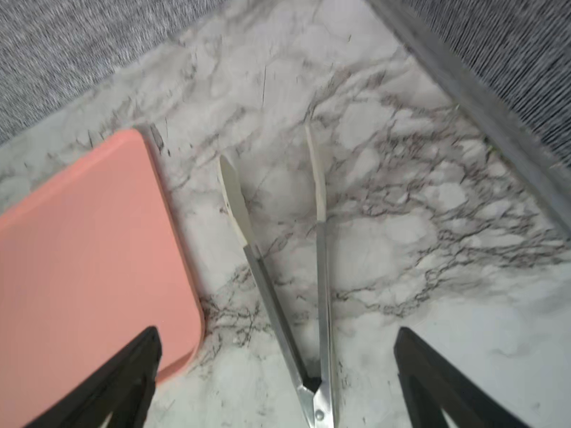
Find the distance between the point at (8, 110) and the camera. I'd say 0.360 meters.
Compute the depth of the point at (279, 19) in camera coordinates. That's 0.293 meters.
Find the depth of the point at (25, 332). The point at (25, 332) sits about 0.259 meters away.
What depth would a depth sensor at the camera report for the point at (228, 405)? 0.199 meters, roughly.
